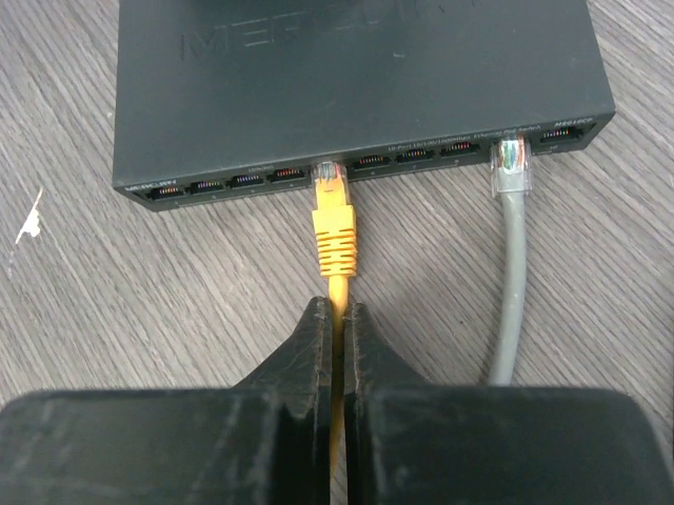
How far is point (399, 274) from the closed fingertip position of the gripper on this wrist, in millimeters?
24

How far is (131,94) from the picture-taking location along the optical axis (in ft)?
0.51

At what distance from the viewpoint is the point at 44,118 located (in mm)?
193

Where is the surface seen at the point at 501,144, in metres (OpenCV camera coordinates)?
(0.052, -0.034, 0.143)

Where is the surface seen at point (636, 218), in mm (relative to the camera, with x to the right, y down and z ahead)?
(98, -11, 146)

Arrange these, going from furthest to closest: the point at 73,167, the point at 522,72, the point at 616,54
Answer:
the point at 73,167 > the point at 616,54 > the point at 522,72

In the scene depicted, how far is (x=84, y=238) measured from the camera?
6.93 inches

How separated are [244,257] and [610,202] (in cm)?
12.6

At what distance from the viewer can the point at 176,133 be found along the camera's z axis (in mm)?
149

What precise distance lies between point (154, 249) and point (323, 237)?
0.225ft

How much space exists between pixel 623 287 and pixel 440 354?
0.06m

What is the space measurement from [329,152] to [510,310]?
0.07 meters

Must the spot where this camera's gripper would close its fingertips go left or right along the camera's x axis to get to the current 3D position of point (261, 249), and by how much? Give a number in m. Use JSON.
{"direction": "left", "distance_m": 0.028}

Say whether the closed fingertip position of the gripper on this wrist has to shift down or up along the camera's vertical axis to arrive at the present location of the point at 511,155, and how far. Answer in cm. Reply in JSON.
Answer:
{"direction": "up", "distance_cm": 5.1}

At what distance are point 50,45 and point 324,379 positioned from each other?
0.21 meters

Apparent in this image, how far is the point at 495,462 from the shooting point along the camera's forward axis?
1.21 inches

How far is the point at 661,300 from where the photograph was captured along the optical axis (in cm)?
13.8

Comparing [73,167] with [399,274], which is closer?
[399,274]

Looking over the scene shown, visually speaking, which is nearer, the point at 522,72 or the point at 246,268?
the point at 522,72

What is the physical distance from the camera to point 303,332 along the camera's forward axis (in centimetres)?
11.2

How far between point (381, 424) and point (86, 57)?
220mm

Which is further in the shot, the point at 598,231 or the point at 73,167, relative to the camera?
the point at 73,167

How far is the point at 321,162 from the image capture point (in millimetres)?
148

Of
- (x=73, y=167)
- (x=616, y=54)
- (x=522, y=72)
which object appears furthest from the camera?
(x=73, y=167)

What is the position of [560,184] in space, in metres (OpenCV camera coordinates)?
(0.076, -0.023, 0.152)

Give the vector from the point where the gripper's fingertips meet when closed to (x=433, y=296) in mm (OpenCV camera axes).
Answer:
(31, -5, 1)

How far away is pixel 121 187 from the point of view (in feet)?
0.49
